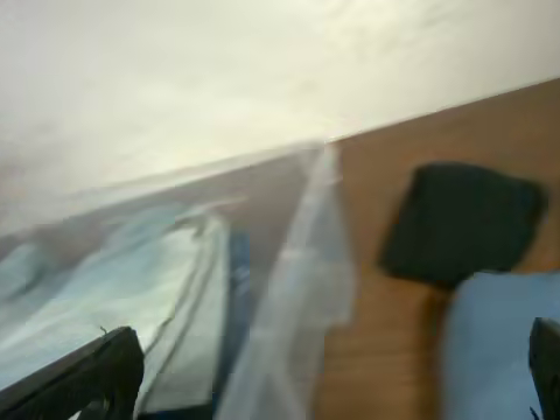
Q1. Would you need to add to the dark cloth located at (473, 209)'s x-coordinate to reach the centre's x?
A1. No.

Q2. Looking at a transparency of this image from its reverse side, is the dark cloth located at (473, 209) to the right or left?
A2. Left.

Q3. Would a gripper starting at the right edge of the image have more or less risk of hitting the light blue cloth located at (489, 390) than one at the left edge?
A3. More.

